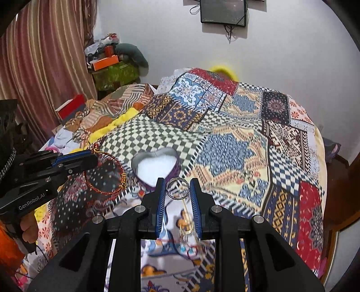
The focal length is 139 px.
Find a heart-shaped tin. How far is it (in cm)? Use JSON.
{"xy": [155, 167], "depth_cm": 27.9}
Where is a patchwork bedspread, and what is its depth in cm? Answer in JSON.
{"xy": [236, 144], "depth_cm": 31.8}
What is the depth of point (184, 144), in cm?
33.1
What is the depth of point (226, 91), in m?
0.582
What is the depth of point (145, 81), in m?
1.655
